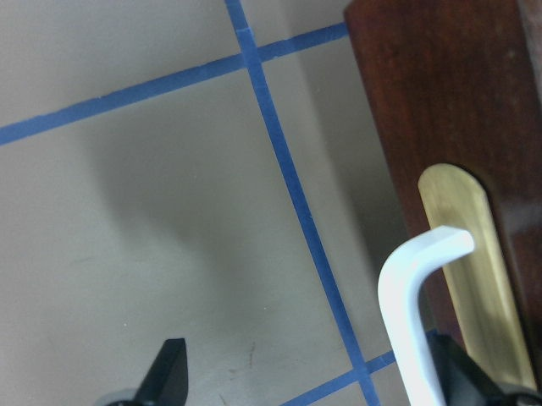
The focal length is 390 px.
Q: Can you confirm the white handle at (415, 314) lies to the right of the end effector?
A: yes
